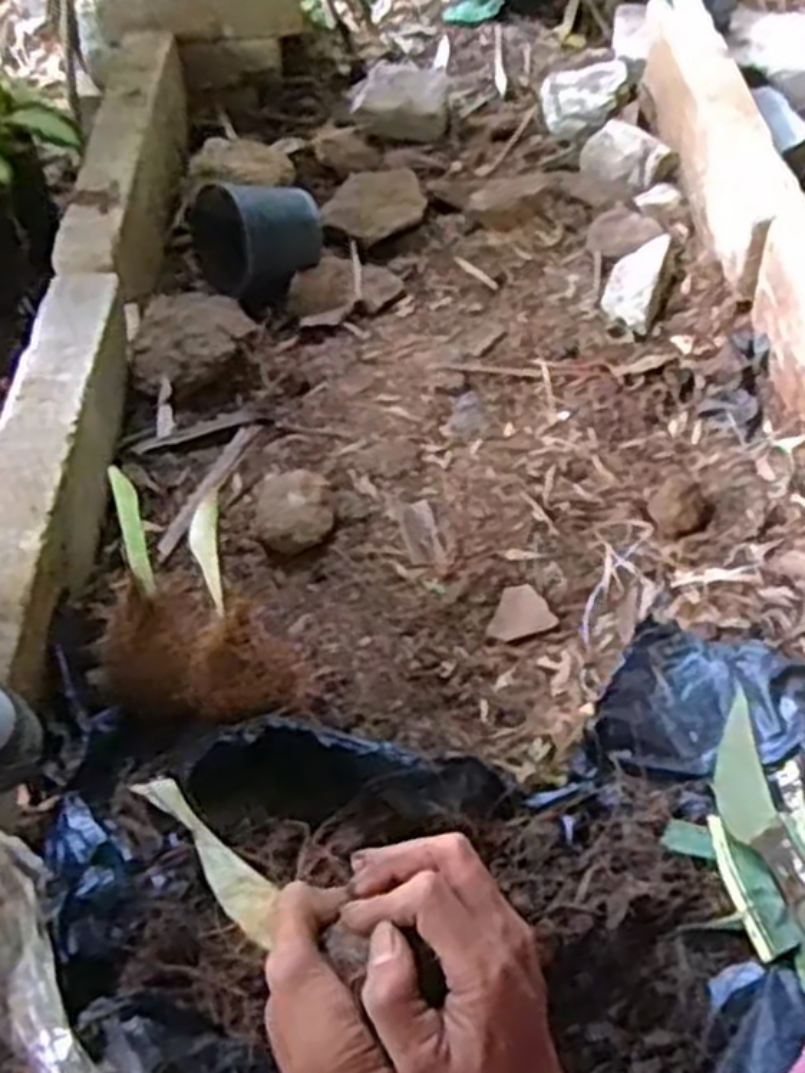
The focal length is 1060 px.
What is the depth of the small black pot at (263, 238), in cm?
136.2
